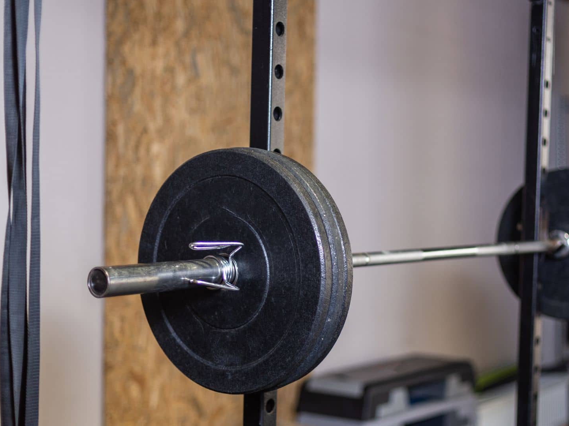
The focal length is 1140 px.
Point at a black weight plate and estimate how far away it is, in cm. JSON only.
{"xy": [264, 280], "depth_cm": 222.9}
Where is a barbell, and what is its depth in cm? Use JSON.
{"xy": [315, 261], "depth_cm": 216.2}
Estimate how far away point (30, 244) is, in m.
2.207
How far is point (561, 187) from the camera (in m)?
3.323
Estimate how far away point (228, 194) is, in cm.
226.1
